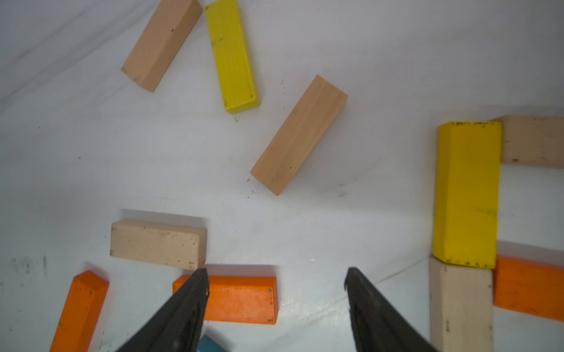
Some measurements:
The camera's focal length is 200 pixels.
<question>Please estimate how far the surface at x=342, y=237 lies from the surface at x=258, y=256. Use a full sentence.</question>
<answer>The surface at x=342, y=237 and the surface at x=258, y=256 are 7.1cm apart.</answer>
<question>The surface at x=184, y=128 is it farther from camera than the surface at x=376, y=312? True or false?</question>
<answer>true</answer>
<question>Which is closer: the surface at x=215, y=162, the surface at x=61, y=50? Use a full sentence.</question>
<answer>Checking the surface at x=215, y=162 against the surface at x=61, y=50, the one with less depth is the surface at x=215, y=162.</answer>
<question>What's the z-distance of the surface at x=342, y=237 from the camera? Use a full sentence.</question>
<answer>The depth at the surface at x=342, y=237 is 15.7cm.</answer>
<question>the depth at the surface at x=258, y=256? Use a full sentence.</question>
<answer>The distance between the camera and the surface at x=258, y=256 comes out to 16.8cm.</answer>
